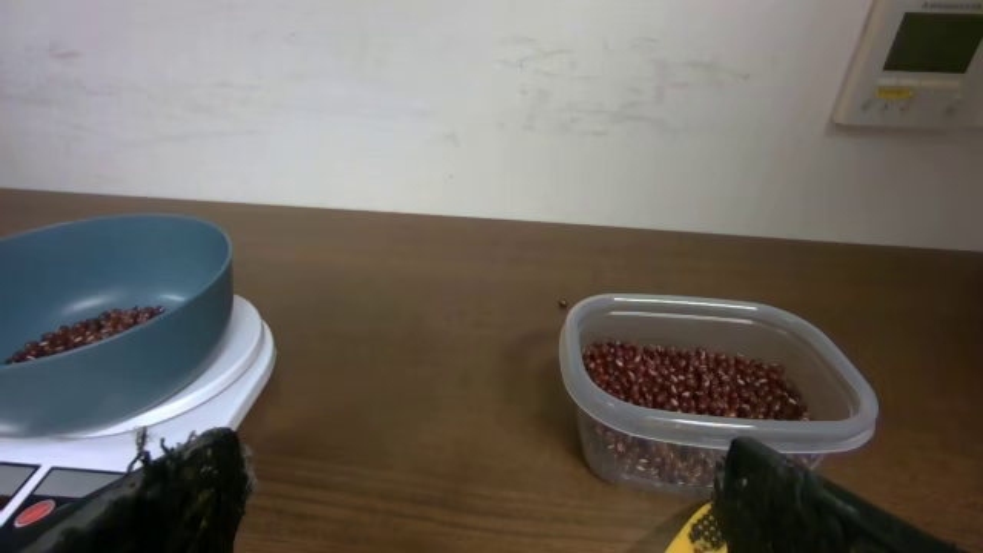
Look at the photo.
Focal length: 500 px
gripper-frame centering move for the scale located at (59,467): Left 9.0in and down 5.1in
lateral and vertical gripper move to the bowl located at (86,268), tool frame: Left 11.0in and down 2.6in
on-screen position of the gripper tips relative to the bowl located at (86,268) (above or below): Below
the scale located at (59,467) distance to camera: 10.3in
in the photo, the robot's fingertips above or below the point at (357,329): Below
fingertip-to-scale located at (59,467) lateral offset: Left 9.0in
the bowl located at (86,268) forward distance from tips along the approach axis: 9.5in
